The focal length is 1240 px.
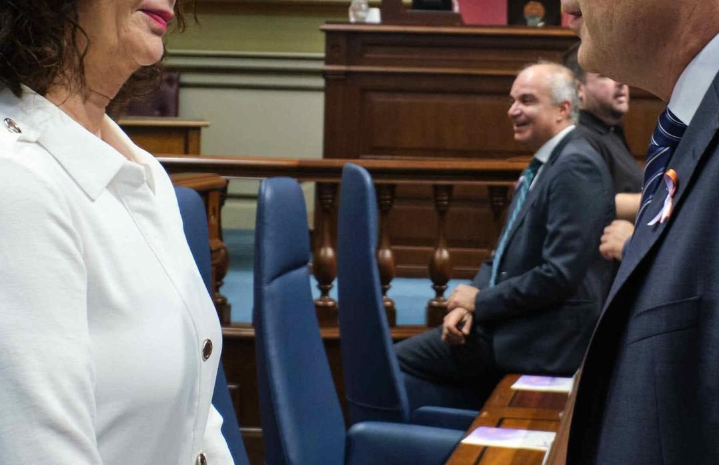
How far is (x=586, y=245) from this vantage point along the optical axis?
3.70 m

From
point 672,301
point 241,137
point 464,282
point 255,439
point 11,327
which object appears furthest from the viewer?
point 241,137

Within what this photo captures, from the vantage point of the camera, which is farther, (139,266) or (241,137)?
(241,137)

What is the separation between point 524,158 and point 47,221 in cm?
507

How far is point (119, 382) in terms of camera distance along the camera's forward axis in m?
1.17

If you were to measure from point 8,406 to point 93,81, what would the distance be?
0.38 m

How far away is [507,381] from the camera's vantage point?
135 inches

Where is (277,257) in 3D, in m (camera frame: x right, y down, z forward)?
(-0.17, 0.05, 2.55)

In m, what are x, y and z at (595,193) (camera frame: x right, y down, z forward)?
(0.72, -0.12, 3.75)

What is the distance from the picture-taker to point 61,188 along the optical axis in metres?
1.14

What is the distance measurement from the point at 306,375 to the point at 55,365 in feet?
5.21

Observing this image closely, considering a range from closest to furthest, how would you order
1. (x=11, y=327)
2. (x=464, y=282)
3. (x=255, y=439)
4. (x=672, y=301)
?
(x=672, y=301)
(x=11, y=327)
(x=255, y=439)
(x=464, y=282)

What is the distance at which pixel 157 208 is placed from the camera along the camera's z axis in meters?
1.31

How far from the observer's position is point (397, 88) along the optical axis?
268 inches

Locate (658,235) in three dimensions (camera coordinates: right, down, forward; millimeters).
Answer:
(231, 3, 955)

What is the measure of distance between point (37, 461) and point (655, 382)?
0.53 metres

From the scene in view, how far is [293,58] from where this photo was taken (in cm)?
921

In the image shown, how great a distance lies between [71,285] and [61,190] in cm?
9

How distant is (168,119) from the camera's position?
731 cm

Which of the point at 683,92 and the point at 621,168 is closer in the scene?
the point at 683,92

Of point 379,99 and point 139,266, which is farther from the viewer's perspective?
point 379,99

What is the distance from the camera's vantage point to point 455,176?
14.8ft

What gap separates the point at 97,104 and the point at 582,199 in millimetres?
2574
